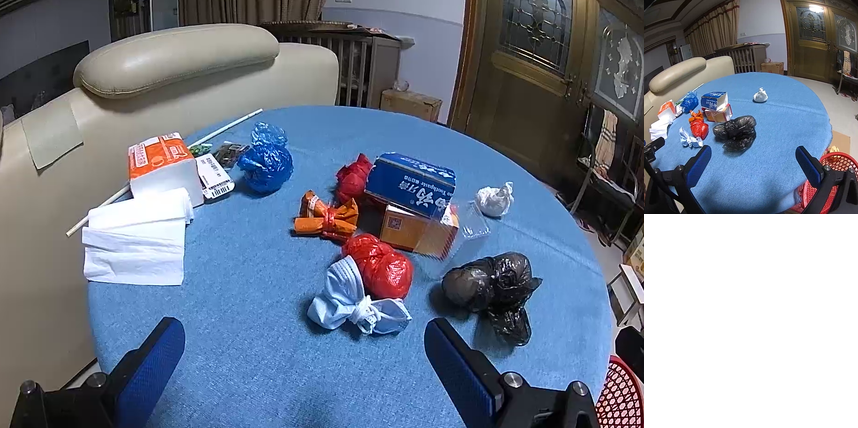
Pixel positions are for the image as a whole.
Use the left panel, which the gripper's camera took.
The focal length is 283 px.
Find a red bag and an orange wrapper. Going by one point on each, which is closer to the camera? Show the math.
Red bag: pixel (379, 264), depth ≈ 23.1 cm
Orange wrapper: pixel (326, 218), depth ≈ 30.6 cm
Depths: 23.1 < 30.6
Closer: red bag
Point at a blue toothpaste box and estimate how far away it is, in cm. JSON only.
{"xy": [414, 184], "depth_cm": 26.7}
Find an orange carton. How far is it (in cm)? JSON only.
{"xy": [418, 230], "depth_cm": 28.0}
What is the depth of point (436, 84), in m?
2.062
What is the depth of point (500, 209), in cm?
34.1
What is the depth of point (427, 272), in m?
0.279
